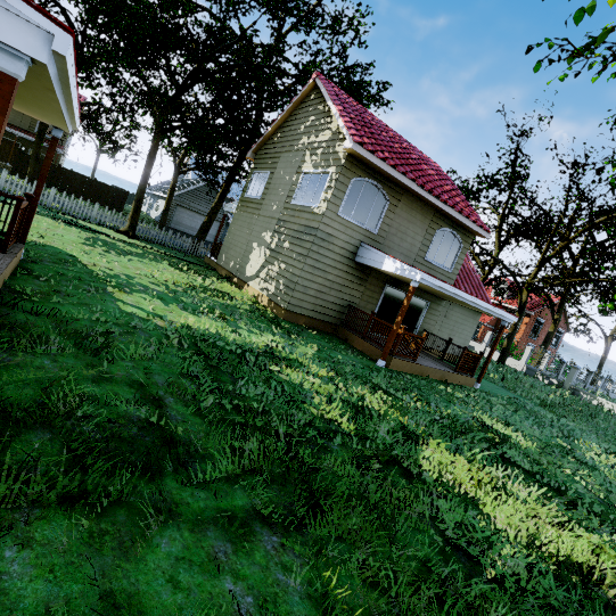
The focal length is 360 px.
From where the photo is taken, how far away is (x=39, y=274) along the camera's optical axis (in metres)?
6.96

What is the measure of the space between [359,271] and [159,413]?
10741 millimetres

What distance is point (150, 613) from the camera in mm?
2171

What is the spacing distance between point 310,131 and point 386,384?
34.4 ft

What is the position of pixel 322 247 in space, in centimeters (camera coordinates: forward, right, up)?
(1269, 50, 215)

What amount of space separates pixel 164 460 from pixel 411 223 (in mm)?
13302

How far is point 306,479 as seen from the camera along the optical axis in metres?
4.10

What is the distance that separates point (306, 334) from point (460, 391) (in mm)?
5655

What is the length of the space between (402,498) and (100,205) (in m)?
36.1

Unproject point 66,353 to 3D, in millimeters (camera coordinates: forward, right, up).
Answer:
(4526, -3075, -568)

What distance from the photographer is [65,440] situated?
10.3ft

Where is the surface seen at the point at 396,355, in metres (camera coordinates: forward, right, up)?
(12.35, 2.91, -1.53)

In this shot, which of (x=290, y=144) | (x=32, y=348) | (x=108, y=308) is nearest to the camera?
(x=32, y=348)

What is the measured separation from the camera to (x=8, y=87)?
2570mm

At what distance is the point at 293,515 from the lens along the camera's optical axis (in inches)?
137

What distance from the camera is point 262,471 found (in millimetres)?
3881

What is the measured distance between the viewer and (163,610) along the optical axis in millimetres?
2213

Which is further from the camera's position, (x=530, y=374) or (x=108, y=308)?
(x=530, y=374)

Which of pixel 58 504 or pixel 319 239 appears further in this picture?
pixel 319 239

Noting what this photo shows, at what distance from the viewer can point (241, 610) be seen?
95.3 inches

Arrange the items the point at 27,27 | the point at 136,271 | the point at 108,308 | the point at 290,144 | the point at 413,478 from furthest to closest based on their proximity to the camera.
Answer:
1. the point at 290,144
2. the point at 136,271
3. the point at 108,308
4. the point at 413,478
5. the point at 27,27

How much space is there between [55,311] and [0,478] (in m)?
3.80

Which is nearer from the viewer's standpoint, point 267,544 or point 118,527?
point 118,527
